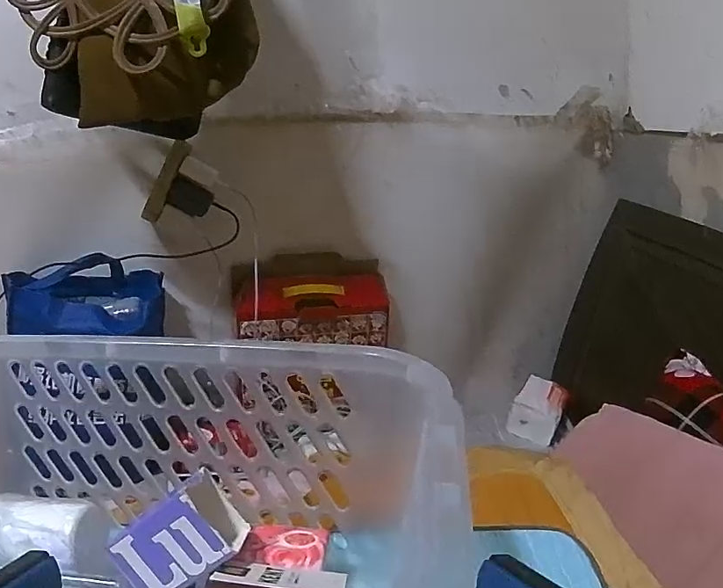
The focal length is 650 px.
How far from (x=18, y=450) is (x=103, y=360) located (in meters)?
0.085

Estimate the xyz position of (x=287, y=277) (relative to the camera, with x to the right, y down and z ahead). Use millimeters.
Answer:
(-121, -28, 1085)

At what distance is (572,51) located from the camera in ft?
3.719

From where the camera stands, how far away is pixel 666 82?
3.544ft

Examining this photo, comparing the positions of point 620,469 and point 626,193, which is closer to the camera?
point 620,469

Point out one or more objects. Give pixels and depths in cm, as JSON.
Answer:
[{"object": "basket", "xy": [442, 431], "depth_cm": 23.8}]

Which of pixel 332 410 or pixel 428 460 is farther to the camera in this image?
pixel 332 410

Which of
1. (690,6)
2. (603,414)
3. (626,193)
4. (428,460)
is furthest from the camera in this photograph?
(626,193)

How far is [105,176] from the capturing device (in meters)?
0.952

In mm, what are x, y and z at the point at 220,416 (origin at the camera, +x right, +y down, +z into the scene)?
(-70, 61, 320)

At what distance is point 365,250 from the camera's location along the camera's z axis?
112.6cm

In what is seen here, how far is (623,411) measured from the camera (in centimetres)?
86.0

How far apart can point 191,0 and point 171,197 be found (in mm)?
360

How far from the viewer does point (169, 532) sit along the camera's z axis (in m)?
0.256

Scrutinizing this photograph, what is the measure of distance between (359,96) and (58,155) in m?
0.485

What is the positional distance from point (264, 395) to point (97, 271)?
74.6 centimetres

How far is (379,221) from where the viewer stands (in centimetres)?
111.9

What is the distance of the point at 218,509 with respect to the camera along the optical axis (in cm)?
27.0
